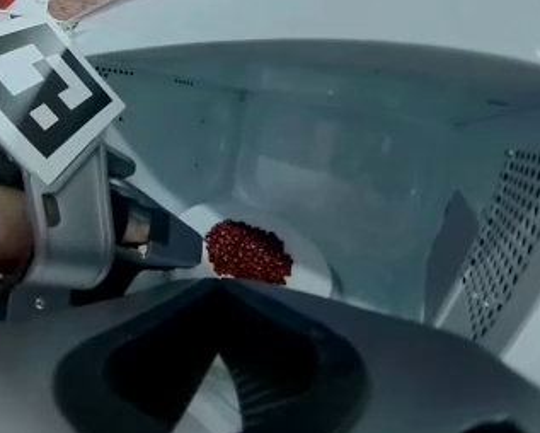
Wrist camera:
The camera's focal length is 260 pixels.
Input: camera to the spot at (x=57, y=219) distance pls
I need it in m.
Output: 0.065
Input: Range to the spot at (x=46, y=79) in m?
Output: 0.058
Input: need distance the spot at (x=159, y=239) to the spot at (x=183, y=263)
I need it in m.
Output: 0.025
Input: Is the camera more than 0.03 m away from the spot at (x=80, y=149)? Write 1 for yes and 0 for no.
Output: 1
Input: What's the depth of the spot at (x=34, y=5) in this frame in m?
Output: 0.632
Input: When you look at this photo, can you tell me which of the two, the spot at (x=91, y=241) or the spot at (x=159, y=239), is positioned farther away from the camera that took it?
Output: spot at (x=159, y=239)
